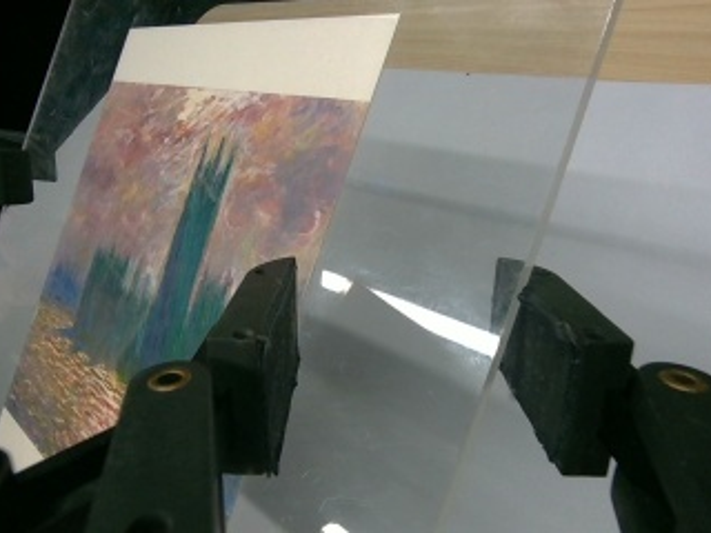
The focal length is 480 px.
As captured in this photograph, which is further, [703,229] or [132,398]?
[703,229]

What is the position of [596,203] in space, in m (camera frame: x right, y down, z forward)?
(0.108, -0.028, 0.215)

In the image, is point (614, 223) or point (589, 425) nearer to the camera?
point (589, 425)

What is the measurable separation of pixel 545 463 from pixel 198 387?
0.497 feet

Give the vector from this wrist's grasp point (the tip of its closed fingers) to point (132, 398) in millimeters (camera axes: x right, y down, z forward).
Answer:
(-39, 11, -49)

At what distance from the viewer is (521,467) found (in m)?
0.178

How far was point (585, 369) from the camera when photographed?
0.071 meters

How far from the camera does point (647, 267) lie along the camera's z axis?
0.630 feet

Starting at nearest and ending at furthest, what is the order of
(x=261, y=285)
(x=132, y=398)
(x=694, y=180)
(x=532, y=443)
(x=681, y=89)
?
(x=132, y=398), (x=261, y=285), (x=532, y=443), (x=694, y=180), (x=681, y=89)

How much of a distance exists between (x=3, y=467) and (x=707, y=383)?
0.091 metres

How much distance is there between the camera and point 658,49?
0.872 feet

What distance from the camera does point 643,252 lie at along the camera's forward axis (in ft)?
0.642

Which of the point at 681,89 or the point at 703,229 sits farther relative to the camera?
the point at 681,89

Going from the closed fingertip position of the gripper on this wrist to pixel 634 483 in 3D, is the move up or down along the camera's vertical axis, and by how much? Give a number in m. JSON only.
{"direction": "down", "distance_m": 0.024}

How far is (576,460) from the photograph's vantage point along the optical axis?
0.248 feet

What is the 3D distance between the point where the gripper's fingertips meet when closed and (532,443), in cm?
10.6

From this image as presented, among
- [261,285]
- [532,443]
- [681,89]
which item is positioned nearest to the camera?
[261,285]

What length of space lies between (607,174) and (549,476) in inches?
5.28

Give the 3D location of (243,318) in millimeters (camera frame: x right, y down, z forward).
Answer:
(-18, 8, 78)

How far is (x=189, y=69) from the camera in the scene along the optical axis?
19.3 centimetres

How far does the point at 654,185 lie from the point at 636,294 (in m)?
0.052

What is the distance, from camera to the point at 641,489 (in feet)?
0.215

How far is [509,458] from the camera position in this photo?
181 millimetres

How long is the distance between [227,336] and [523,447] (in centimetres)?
14.7

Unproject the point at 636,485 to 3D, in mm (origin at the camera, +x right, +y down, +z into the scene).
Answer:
(39, 31, 67)

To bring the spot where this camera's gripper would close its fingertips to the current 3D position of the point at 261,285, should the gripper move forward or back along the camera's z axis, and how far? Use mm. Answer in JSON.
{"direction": "back", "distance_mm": 22}
